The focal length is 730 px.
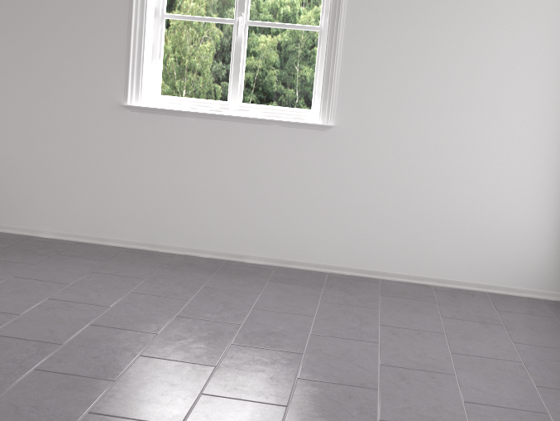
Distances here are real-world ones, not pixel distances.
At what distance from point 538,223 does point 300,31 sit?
175 centimetres

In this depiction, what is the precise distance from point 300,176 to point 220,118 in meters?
0.57

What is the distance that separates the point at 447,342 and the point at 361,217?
113cm

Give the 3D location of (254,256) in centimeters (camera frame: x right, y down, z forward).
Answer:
(-15, 27, 436)

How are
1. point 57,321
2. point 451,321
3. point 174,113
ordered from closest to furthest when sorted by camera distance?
point 57,321
point 451,321
point 174,113

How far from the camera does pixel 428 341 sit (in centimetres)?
327

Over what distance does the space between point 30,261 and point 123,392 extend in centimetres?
173

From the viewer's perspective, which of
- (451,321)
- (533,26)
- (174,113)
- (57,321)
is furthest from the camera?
(174,113)

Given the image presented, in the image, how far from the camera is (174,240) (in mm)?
4412

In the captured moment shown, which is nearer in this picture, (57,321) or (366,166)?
(57,321)

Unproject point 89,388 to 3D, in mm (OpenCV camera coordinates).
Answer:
(-643, 599, 2484)

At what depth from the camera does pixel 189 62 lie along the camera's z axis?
14.6 ft

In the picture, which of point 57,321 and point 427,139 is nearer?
point 57,321

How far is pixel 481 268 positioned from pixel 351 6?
1.65 meters

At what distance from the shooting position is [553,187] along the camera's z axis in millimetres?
4061

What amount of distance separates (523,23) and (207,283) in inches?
86.2

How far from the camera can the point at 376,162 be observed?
4170 millimetres

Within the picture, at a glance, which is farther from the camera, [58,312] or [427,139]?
[427,139]

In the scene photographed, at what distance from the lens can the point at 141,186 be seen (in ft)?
14.4

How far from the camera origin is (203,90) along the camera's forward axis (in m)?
4.46

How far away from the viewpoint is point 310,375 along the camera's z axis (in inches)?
109

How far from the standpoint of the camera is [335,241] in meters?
4.28

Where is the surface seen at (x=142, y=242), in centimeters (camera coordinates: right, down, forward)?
(-83, 19, 444)
